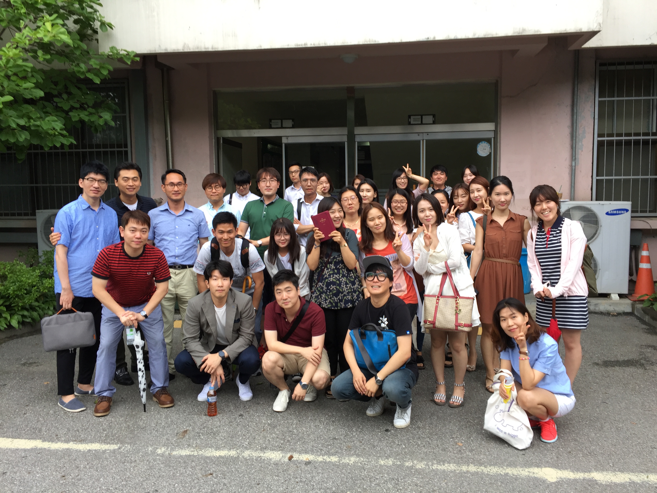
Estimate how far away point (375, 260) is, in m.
3.530
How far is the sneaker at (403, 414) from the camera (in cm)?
368.3
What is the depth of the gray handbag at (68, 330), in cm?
390.0
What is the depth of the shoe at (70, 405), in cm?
399.8
